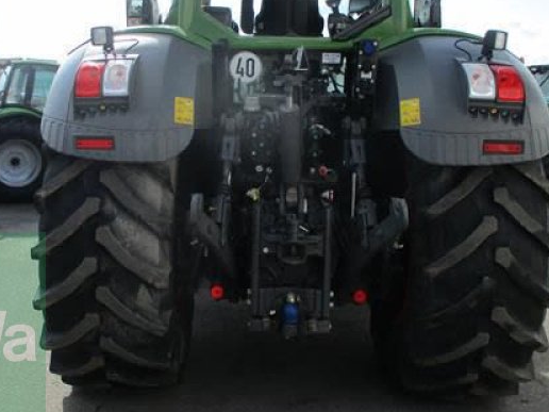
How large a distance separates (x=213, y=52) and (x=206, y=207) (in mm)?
745

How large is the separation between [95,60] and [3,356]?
1926mm

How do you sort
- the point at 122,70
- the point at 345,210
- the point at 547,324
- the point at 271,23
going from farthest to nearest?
the point at 547,324 → the point at 271,23 → the point at 345,210 → the point at 122,70

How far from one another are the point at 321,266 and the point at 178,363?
76 cm

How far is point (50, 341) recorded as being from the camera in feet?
10.0

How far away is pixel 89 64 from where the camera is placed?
3002 millimetres

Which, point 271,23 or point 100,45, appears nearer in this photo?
point 100,45

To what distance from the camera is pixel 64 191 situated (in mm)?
3025

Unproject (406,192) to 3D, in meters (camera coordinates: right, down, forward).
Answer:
(0.57, -0.06, 3.27)

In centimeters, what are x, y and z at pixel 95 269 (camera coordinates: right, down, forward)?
(-72, 26, 297)

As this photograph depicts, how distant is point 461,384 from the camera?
3302 mm

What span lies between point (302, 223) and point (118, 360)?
3.21 ft

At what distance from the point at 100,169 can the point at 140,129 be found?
0.85 ft

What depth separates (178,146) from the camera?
2.97 meters

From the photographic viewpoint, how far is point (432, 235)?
123 inches

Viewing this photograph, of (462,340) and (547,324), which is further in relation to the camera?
(547,324)

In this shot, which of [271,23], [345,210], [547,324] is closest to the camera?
[345,210]

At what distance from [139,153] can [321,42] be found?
1184 mm

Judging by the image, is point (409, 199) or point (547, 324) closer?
point (409, 199)

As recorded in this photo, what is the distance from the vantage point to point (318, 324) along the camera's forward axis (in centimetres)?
323

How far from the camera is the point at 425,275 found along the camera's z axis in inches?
123

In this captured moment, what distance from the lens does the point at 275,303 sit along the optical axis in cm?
325

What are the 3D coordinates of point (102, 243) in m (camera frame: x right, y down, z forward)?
(-0.69, 0.15, 2.95)
